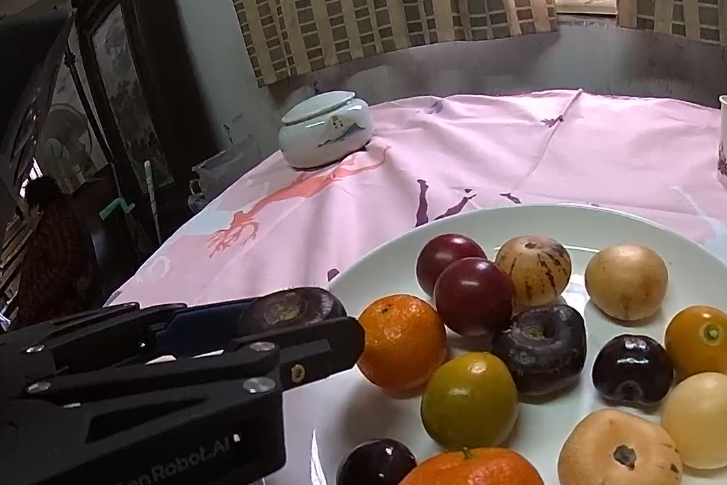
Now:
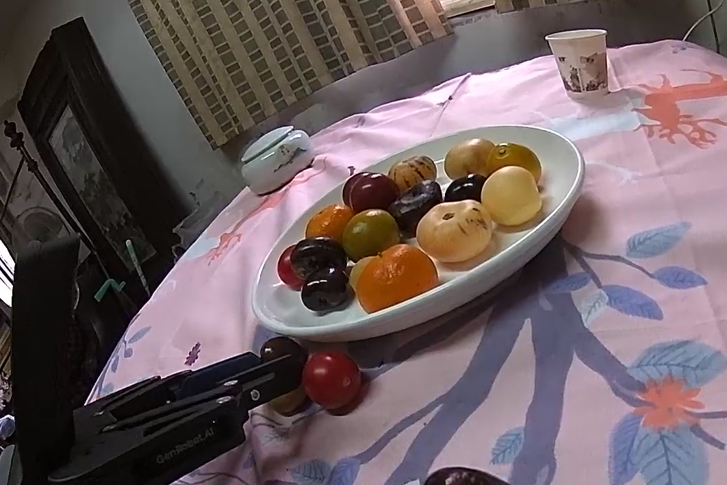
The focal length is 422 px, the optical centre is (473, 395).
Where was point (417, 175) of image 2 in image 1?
[547, 280]
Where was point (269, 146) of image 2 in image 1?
[319, 113]
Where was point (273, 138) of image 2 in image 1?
[327, 103]
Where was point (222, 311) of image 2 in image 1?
hidden
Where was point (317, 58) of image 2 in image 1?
[399, 16]
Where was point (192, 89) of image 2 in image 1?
[253, 16]
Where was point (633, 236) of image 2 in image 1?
out of view
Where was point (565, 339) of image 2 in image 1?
out of view
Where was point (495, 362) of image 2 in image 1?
out of view
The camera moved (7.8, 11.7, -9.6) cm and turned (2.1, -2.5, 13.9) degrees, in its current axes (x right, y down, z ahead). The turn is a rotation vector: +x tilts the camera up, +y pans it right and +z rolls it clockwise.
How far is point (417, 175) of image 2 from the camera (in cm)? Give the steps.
Same point in image 1: (547, 280)
Lens distortion: too large to triangulate
Depth by eye ≈ 30.6 cm
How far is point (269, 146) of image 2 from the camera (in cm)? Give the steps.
Same point in image 1: (319, 113)
Lens distortion: too large to triangulate
Depth by eye ≈ 55.5 cm
